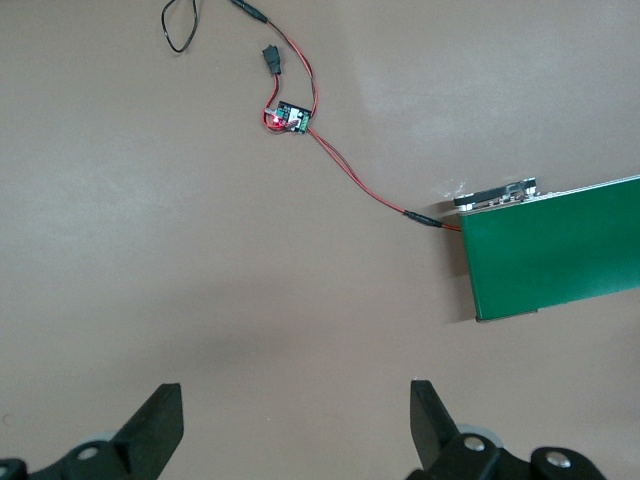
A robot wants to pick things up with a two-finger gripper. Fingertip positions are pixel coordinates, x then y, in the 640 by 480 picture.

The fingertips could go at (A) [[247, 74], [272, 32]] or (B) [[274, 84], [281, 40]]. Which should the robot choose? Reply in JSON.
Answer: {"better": "B", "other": "slips"}

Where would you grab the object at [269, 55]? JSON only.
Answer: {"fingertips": [[261, 68], [287, 55]]}

